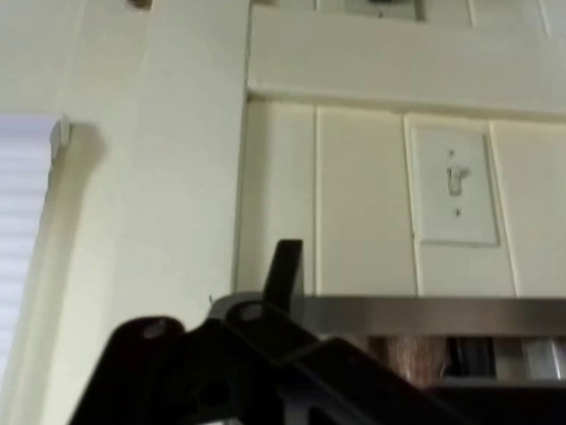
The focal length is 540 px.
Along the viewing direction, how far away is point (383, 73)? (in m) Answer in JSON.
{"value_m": 0.512}
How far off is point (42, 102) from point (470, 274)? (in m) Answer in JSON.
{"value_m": 0.478}
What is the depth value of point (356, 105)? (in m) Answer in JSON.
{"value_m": 0.503}
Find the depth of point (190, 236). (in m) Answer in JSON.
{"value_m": 0.432}
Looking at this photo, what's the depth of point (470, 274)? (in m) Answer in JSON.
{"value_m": 0.434}
